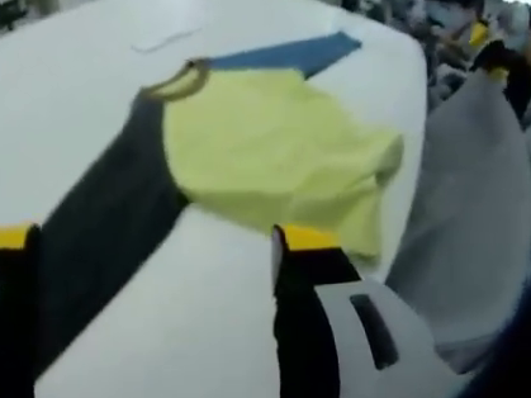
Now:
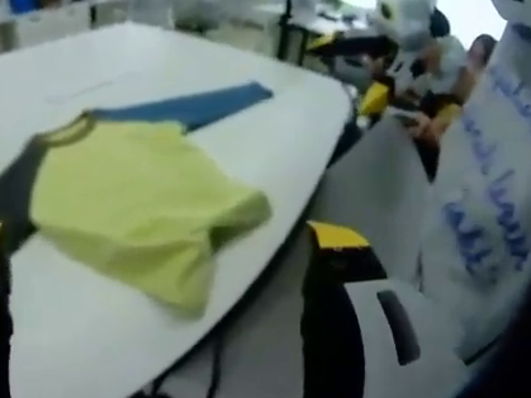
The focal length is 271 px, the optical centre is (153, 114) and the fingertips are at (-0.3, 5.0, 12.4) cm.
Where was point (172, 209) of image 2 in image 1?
[328, 157]
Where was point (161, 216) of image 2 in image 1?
[322, 165]
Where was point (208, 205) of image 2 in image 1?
[359, 151]
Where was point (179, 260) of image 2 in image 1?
[359, 209]
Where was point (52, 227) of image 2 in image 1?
[205, 188]
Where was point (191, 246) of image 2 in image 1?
[367, 193]
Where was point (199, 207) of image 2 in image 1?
[352, 153]
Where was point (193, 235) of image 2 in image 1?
[365, 181]
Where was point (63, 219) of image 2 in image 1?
[214, 178]
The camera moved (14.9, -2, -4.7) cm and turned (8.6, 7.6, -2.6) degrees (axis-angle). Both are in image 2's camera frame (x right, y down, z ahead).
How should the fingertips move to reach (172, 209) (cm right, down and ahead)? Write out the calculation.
In image 1: (328, 157)
Lens distortion: too large to triangulate
Estimated depth ≈ 33.7 cm
Right of the camera ≈ 2.5 cm
Down from the camera ≈ 12.4 cm
Offset = (right, down, depth) − fingertips = (2.5, 12.4, 33.7) − (-0.3, 5.0, 12.4) = (2.8, 7.4, 21.3) cm
Would closing now pinch that exact spot? no
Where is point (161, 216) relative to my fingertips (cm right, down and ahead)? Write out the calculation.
In image 1: (322, 165)
Lens distortion: too large to triangulate
Estimated depth ≈ 32.7 cm
Right of the camera ≈ 1.0 cm
Down from the camera ≈ 12.9 cm
Offset = (right, down, depth) − fingertips = (1.0, 12.9, 32.7) − (-0.3, 5.0, 12.4) = (1.3, 7.9, 20.3) cm
Would closing now pinch that exact spot? no
